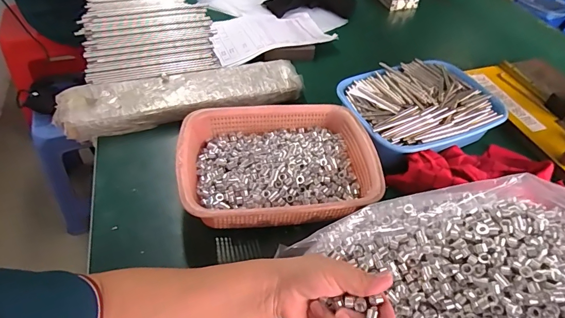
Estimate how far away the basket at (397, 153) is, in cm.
70.2
